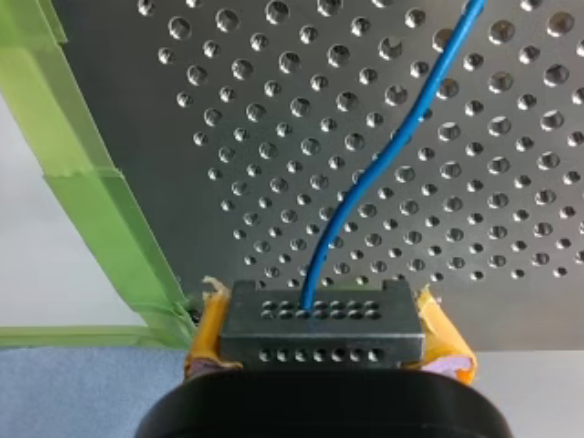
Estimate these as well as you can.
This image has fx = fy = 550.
Could you figure out which of the spot at pixel (449, 174) and the spot at pixel (517, 86) is farther away?
Answer: The spot at pixel (449, 174)
I'd like the distance from the camera to the spot at pixel (72, 172). (Unit: millimeters)
Answer: Approximately 286 mm
If I'm looking through this camera, how far away is the spot at pixel (159, 375)? (Unit: millimeters)
Answer: Approximately 424 mm
How far are the spot at pixel (517, 86) and the spot at pixel (198, 172) from each other? (Unit: millimeters)
Answer: Approximately 149 mm
What's the distance from my viewpoint to the spot at pixel (119, 201)? (Unit: millimeters)
Answer: Approximately 294 mm
What's the z-distance of the spot at pixel (261, 64) from the camera? (Unit: millimeters)
Answer: Approximately 227 mm
How far does the camera sit from the spot at pixel (198, 172)? (Unit: millimeters)
Answer: Approximately 271 mm
